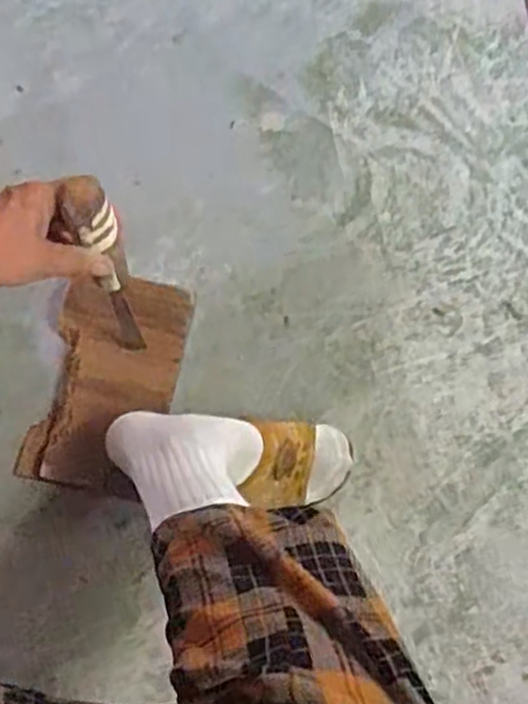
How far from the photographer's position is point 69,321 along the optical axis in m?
0.723

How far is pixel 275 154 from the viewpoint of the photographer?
0.832 meters

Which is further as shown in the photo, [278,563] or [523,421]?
[523,421]

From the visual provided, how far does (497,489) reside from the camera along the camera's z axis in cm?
71.0

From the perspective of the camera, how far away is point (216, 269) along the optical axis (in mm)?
772

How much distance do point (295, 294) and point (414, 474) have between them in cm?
21.9

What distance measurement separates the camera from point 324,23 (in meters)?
0.880

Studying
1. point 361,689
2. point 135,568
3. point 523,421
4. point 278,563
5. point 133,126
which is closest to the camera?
point 361,689

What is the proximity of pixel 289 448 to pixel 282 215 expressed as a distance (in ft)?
0.891

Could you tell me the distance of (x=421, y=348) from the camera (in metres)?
0.761

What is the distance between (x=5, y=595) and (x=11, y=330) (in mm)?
257

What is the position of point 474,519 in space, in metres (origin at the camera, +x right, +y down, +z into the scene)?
(0.203, 0.166, 0.697)

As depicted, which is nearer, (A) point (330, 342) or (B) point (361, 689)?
(B) point (361, 689)

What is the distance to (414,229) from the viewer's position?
2.648 ft

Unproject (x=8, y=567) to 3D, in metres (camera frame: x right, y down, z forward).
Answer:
(-0.235, 0.201, 0.642)

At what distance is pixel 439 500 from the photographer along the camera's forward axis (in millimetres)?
704

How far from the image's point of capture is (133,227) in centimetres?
77.8

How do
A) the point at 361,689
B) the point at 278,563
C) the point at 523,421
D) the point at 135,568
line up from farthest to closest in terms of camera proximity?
the point at 523,421, the point at 135,568, the point at 278,563, the point at 361,689

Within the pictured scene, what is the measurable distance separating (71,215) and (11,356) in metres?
0.258

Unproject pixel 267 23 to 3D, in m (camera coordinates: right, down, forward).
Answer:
(0.002, -0.351, 0.878)

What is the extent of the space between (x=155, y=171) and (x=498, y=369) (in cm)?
41.3

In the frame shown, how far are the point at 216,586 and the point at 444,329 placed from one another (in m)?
0.444
